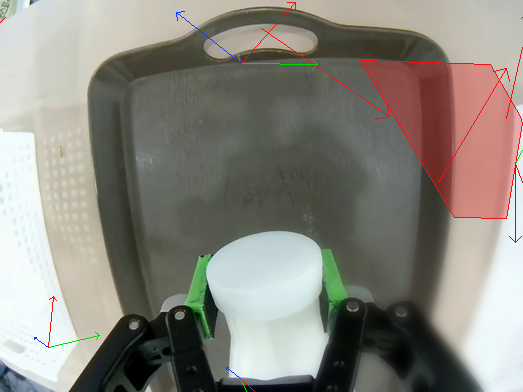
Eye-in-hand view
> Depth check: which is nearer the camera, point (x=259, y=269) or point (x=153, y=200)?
That's point (x=259, y=269).
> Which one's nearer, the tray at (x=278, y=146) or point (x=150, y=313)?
The tray at (x=278, y=146) sits closer.
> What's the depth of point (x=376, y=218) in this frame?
Its depth is about 23.4 centimeters.
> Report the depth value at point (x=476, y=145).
Roughly 21.1 centimeters from the viewpoint.
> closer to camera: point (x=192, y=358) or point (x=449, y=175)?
Point (x=192, y=358), I think.
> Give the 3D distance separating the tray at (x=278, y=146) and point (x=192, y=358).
I get 17.6 centimeters.
